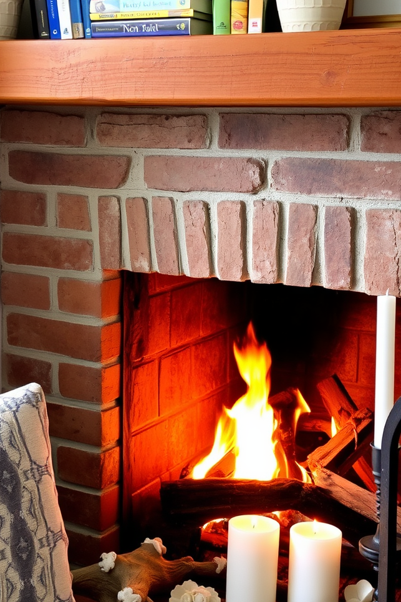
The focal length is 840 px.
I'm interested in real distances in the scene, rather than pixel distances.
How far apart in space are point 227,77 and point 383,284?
45 centimetres

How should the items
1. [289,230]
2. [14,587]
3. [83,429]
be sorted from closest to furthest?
1. [14,587]
2. [289,230]
3. [83,429]

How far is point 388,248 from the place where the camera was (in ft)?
4.70

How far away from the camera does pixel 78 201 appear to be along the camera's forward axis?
173 cm

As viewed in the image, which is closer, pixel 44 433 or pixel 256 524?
pixel 44 433

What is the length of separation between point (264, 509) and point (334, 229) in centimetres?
70

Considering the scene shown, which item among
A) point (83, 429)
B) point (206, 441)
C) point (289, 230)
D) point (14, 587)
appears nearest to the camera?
point (14, 587)

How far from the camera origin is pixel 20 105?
69.6 inches

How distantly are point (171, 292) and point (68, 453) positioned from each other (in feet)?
1.43

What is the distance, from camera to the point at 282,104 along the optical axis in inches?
54.5

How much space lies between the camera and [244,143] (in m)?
1.53

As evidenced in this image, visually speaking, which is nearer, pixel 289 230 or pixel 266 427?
pixel 289 230

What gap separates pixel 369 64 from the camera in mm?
1184

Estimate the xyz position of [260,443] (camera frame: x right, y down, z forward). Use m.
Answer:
(0.14, 0.34, 2.02)

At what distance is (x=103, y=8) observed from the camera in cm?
143

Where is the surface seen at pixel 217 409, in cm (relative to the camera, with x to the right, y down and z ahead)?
(4, 29, 225)

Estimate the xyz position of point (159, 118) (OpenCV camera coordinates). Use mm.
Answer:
(-77, -349, 1600)

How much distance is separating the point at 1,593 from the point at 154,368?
31.6 inches

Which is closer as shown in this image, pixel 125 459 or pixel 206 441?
pixel 125 459

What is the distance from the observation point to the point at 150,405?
1.95 meters

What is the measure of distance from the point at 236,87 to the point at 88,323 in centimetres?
69

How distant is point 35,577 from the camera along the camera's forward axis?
49.6 inches

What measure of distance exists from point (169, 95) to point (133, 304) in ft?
2.02
